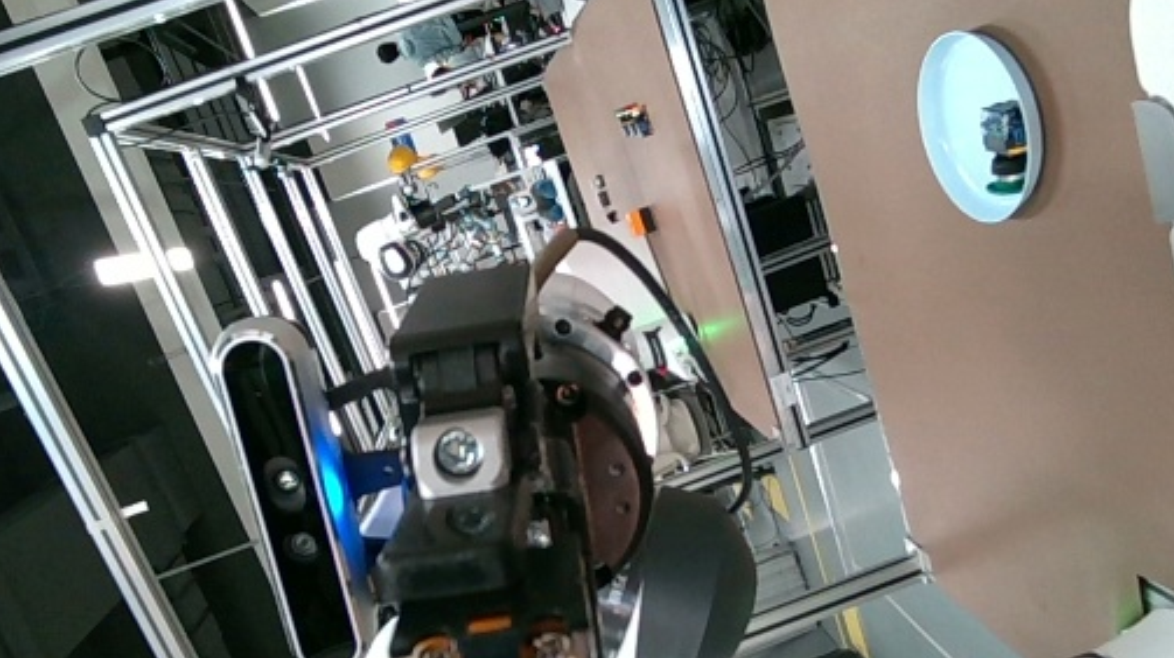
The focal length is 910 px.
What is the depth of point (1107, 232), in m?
0.753
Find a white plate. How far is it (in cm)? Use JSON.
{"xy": [972, 73], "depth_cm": 83.4}
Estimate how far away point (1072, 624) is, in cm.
105.5
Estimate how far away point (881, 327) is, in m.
1.313
